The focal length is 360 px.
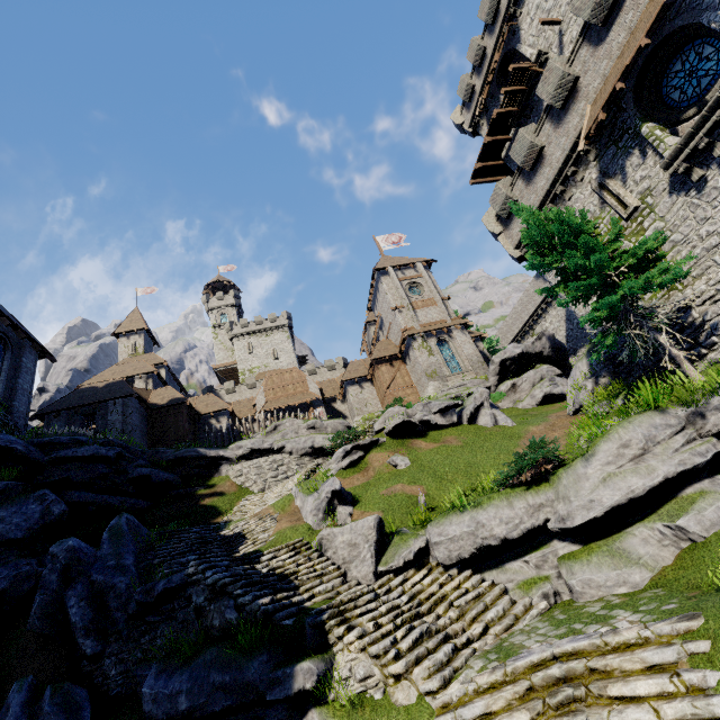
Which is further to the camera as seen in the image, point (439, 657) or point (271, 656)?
point (271, 656)

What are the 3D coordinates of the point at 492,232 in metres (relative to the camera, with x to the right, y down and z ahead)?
(8.54, -8.25, 23.27)

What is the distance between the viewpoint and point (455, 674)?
6.57m

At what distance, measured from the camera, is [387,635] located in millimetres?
7758

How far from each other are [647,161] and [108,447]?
28224 millimetres

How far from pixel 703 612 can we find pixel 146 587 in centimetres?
1269

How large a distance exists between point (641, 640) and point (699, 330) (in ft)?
43.1

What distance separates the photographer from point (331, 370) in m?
55.4

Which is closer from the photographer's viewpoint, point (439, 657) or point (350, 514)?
point (439, 657)

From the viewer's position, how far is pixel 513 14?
25.2m

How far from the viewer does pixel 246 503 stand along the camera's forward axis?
20.7 m

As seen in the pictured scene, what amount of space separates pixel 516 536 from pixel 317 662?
17.6 feet

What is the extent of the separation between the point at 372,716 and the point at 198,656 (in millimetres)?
4363

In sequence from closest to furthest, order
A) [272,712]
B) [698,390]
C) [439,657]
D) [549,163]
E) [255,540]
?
[439,657] → [272,712] → [698,390] → [255,540] → [549,163]

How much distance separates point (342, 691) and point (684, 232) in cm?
1847

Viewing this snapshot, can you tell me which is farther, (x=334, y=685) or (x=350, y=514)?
(x=350, y=514)

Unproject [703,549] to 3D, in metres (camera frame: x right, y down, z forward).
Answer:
(6.37, 3.51, 6.67)

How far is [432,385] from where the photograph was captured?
31.1 m

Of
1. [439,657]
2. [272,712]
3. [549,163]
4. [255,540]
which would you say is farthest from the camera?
[549,163]

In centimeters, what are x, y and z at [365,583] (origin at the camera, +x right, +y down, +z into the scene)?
(15, 646, 1041)

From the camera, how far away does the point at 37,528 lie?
1449 cm

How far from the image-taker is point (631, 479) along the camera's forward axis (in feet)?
25.8

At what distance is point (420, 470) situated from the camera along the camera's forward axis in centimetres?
1677
